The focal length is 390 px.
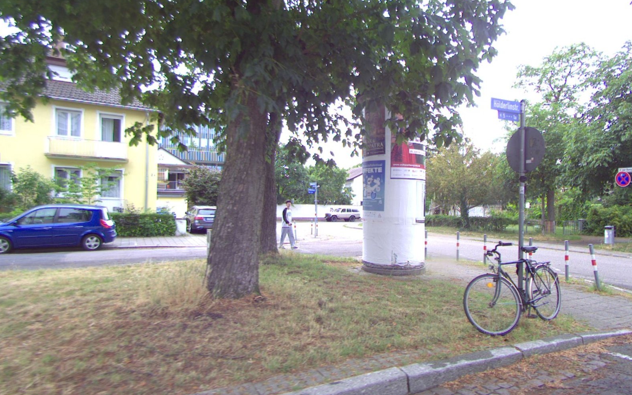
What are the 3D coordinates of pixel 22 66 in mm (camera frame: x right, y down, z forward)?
(-4406, -1895, 6211)

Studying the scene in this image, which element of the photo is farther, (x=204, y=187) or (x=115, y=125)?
(x=204, y=187)

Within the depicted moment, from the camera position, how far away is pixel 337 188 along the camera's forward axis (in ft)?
186

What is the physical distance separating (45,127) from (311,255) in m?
19.2

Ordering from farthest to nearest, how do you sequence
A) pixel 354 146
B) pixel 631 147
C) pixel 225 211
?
pixel 631 147, pixel 354 146, pixel 225 211

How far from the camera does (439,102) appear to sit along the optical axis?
5.86 m

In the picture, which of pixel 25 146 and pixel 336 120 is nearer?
pixel 336 120

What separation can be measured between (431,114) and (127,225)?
17.5 meters

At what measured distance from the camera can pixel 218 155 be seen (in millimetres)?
5387

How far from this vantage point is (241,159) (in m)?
5.26

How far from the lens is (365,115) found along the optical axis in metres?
8.62

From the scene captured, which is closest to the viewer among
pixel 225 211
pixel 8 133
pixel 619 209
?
pixel 225 211

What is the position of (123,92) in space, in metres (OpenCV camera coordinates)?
(-3.27, -1.72, 6.92)

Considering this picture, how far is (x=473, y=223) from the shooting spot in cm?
2737

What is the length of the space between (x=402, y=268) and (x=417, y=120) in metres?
3.08

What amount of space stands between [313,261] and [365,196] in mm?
1803

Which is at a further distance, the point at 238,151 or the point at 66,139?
the point at 66,139

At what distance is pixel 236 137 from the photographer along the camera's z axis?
17.4 ft

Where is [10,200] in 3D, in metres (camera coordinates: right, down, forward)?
(-14.55, 0.13, 19.60)

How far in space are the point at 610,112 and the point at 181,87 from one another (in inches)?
704

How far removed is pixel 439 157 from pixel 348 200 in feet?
108

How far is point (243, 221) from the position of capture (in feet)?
17.0

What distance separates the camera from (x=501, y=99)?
16.5 ft
